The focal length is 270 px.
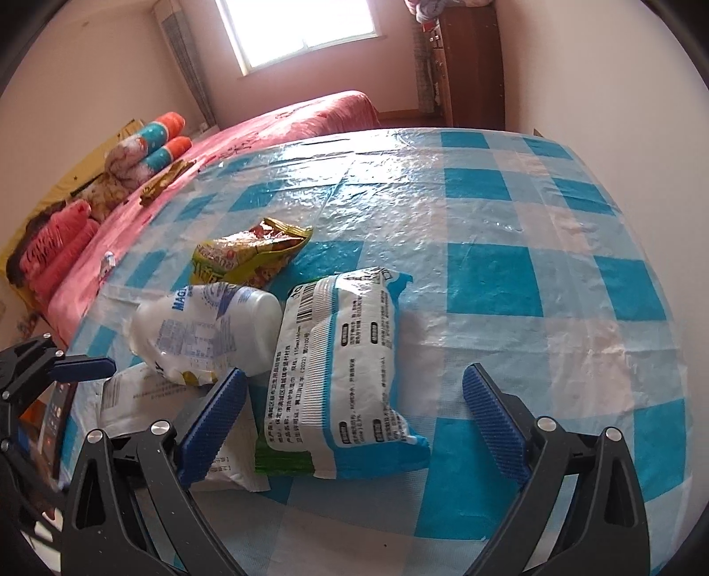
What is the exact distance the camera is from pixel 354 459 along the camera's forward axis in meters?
0.086

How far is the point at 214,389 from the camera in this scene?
0.286ft

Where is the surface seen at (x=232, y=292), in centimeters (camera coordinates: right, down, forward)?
(-6.3, 0.0, 12.9)

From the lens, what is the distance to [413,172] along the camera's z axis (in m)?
0.238

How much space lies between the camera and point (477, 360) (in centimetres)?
11.9

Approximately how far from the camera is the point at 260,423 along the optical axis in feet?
0.385

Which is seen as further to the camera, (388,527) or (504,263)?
(504,263)

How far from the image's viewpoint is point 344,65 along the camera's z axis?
1.839m

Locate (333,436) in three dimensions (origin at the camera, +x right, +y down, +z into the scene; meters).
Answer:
(-0.008, 0.050, 0.086)

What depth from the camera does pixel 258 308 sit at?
4.81 inches

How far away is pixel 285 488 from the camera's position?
0.318 feet

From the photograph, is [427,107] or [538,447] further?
[427,107]

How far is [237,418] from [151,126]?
235.0 cm

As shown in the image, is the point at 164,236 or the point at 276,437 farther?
the point at 164,236

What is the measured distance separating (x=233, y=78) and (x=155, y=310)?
3145mm

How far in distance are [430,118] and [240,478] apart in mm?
2604

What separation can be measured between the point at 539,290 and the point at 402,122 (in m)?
2.433
